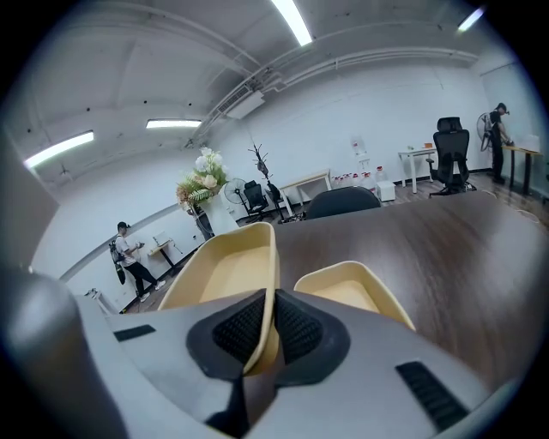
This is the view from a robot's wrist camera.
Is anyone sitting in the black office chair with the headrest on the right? No, it's empty
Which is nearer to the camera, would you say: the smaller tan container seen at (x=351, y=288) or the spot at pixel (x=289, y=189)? The smaller tan container seen at (x=351, y=288).
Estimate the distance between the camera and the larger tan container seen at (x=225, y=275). 0.145 m.
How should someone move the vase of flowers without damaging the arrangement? Hold the vase, keep it upright
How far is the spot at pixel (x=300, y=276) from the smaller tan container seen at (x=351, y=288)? 0.110 m.
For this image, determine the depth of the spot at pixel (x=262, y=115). 2.588 m.
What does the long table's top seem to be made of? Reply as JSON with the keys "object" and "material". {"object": "table top", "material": "wood or wood-look laminate"}
